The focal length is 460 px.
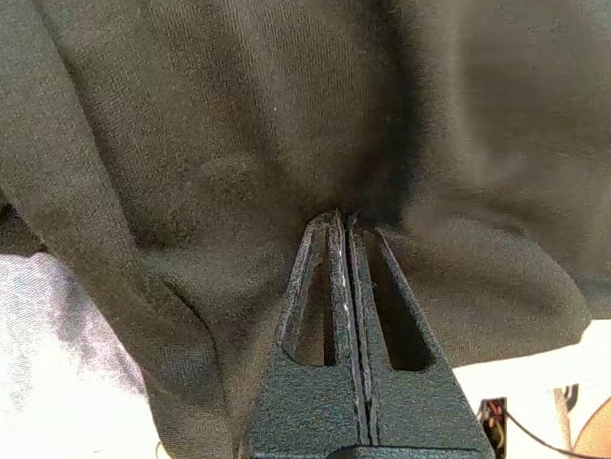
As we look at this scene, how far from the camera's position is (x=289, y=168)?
113 millimetres

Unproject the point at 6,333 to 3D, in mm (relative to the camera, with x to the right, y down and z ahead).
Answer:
(-72, 25, 108)

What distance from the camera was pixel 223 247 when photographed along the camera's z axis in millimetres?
119

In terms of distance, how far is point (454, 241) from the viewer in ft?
0.440

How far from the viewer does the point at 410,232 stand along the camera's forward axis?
0.428 feet

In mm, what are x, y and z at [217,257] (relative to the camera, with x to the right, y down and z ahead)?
(-23, 7, 118)

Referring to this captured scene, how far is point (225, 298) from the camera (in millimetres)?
117

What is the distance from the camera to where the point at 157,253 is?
113 mm

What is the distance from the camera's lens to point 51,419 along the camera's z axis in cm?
12.7

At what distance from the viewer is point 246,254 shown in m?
0.121

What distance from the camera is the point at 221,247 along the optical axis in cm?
11.9
